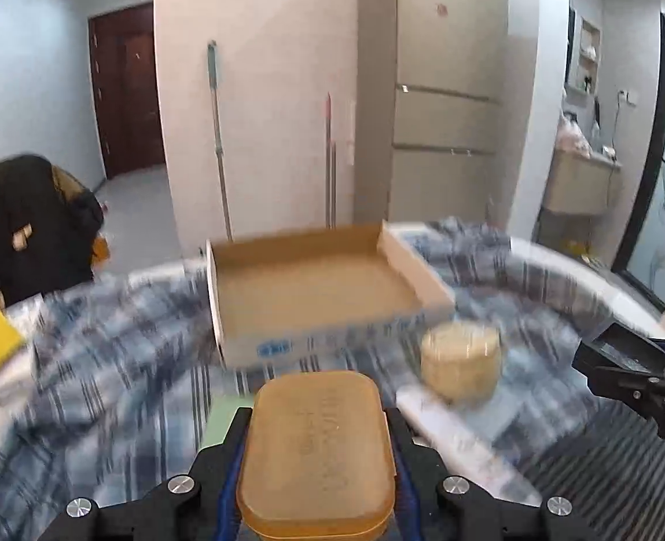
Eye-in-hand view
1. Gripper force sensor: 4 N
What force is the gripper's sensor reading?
4 N
2. From the camera's point of view, is the surface at x=195, y=116 or the amber case at x=315, y=459 farther away?
surface at x=195, y=116
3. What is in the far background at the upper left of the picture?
a door
4. Tell me how far into the scene the cardboard box at x=312, y=288 sits, measured from the camera. I need it in cm.
42
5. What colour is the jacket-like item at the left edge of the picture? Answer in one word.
black
6. What's the z-distance of the surface at x=432, y=171 from the camera? I need it in cm.
143
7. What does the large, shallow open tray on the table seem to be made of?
cardboard
